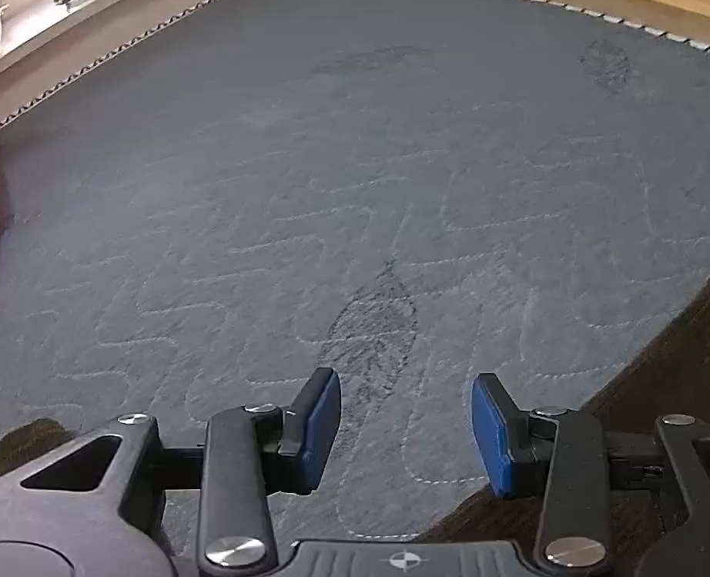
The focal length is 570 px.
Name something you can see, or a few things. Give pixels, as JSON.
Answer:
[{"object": "grey mattress", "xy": [413, 165]}]

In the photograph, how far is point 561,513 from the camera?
0.065 meters

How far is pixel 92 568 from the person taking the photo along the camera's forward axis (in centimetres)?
5.5

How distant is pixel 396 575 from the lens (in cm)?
5.6

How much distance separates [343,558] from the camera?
0.059 metres
